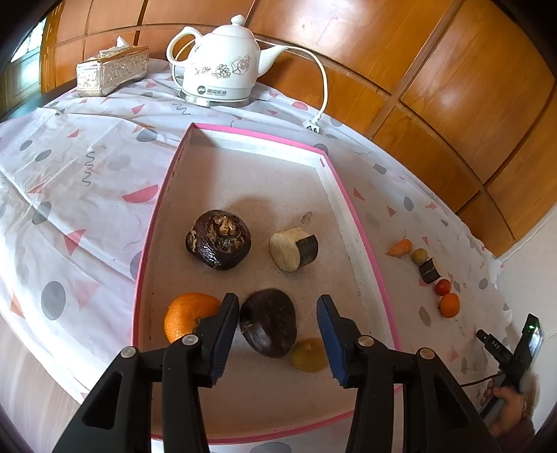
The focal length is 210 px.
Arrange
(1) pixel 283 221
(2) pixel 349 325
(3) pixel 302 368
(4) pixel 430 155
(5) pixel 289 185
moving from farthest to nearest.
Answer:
(4) pixel 430 155 > (5) pixel 289 185 > (1) pixel 283 221 > (3) pixel 302 368 > (2) pixel 349 325

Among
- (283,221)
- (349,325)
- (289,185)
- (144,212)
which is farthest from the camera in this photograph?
(289,185)

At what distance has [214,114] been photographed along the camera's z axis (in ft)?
0.953

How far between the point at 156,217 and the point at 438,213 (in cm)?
52.5

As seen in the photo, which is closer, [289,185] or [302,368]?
[302,368]

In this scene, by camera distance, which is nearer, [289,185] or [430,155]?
[289,185]

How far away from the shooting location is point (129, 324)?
0.112m

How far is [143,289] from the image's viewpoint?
110 mm

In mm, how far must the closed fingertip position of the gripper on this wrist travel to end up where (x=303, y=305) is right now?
46

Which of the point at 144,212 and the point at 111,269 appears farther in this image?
the point at 144,212

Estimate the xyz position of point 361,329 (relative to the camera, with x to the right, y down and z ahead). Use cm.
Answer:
(7.6, 7.7, 17.1)

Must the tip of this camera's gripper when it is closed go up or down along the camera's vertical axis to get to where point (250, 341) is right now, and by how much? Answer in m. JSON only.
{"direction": "down", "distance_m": 0.024}

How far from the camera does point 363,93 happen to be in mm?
370

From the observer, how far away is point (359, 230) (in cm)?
20.8

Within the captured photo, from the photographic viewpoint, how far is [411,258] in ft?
0.931

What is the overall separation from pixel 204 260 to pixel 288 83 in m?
0.467

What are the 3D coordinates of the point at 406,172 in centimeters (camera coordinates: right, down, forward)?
(33.2, -18.1, 45.4)

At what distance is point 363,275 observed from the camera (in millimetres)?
195

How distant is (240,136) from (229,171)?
60 mm

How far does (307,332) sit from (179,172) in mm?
195

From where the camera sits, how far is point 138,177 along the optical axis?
18.4cm

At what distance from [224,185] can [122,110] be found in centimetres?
27.5

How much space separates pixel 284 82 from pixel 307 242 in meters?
0.443

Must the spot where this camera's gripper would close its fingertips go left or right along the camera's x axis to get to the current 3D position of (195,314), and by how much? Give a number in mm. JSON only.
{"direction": "left", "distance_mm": 42}

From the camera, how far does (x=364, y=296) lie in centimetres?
18.8

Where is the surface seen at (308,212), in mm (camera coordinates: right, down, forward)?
(35, -34, 234)

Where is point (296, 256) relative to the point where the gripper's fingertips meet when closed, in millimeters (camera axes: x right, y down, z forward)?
(15, -25, 30)
